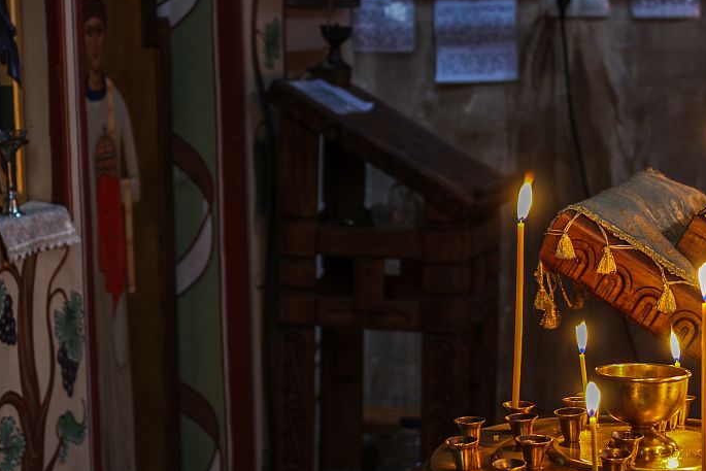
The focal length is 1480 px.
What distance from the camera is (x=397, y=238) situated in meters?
4.37

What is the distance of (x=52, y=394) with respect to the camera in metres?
3.58

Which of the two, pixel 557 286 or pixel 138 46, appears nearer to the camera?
pixel 557 286

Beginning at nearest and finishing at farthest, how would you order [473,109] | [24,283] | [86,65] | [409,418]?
[24,283] → [86,65] → [409,418] → [473,109]

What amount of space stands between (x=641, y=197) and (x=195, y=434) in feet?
7.32

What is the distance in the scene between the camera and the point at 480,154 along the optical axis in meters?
6.13

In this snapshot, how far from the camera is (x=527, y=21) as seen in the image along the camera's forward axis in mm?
6071

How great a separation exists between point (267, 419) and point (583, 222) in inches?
91.4

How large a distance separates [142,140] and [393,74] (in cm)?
196

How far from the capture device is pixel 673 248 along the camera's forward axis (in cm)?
270

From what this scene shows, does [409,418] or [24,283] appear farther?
[409,418]

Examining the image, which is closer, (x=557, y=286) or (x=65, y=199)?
(x=557, y=286)

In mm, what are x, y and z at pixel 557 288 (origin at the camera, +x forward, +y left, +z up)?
(2818, -389, -100)

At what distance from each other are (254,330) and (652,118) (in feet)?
7.22

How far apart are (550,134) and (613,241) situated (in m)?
3.54

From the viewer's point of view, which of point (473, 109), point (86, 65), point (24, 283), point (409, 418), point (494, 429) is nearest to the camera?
point (494, 429)

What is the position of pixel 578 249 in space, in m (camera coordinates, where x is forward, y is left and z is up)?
(2.62, -0.40, -0.03)

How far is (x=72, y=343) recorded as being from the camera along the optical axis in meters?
3.68

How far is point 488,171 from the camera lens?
4.77 metres

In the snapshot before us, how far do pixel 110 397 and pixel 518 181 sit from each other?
176 centimetres

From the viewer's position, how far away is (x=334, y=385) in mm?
4950

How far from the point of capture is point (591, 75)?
19.8 ft

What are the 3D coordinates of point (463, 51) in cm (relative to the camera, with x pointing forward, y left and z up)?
(610, -45, 76)
